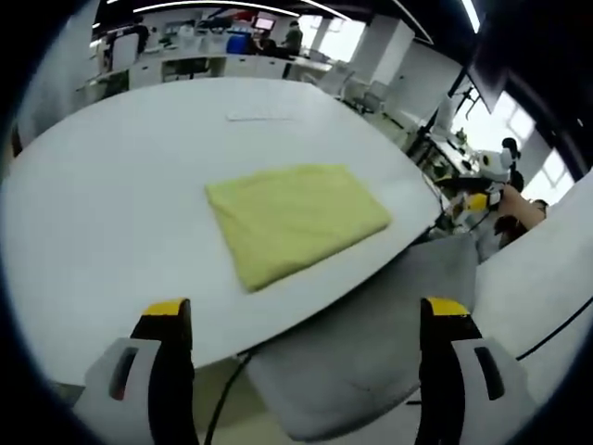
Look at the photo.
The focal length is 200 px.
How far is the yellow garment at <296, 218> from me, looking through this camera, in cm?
36.2 cm
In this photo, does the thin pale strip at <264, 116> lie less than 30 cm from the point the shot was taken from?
No
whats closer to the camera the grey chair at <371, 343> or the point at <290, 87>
The grey chair at <371, 343>
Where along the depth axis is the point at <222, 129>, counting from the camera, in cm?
49.0 cm
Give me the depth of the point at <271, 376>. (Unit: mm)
194 mm
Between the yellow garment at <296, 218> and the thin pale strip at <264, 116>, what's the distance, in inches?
17.7 in
